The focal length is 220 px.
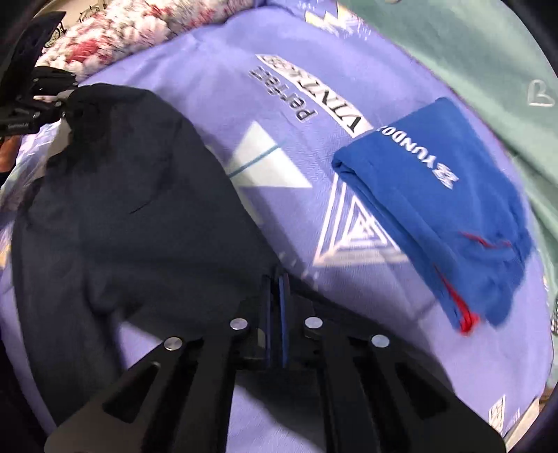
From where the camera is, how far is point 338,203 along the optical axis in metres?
0.173

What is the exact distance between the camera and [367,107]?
0.198 m

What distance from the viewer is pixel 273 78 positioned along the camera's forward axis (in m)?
0.201

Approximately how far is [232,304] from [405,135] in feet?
0.642

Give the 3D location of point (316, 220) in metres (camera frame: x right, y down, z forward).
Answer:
(0.032, -0.006, 0.172)

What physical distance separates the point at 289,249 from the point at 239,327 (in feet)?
0.315

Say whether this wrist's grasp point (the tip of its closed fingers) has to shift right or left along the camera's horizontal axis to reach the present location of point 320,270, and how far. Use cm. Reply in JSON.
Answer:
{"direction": "right", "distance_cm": 3.3}

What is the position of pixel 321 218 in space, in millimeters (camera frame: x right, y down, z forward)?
(36, -8, 172)

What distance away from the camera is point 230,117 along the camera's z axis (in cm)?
19.8

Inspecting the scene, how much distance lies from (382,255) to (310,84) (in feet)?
0.633

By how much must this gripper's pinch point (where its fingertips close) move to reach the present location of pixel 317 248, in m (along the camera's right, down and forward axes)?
(0.031, -0.021, 0.037)

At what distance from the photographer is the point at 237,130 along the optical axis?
0.636ft

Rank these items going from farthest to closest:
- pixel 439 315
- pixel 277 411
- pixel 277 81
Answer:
1. pixel 277 81
2. pixel 439 315
3. pixel 277 411

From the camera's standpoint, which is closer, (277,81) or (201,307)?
(201,307)

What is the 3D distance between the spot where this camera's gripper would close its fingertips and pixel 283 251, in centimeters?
4.1

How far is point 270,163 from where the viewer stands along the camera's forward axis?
185 millimetres

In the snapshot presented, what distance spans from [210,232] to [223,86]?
0.179m

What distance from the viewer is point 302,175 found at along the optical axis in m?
0.181

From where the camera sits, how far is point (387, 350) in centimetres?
6.0

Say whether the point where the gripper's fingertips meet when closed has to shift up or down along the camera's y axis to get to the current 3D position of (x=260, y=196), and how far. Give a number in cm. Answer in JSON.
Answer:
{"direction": "up", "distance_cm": 6.3}

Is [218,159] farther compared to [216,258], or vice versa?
[218,159]

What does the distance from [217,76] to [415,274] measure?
1.007 feet

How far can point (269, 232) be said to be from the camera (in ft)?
0.559

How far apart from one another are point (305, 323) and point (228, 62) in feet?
1.005

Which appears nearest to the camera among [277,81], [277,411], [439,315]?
[277,411]

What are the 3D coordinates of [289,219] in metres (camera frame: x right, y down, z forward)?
(0.011, -0.007, 0.173)

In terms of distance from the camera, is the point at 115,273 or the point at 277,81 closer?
the point at 115,273
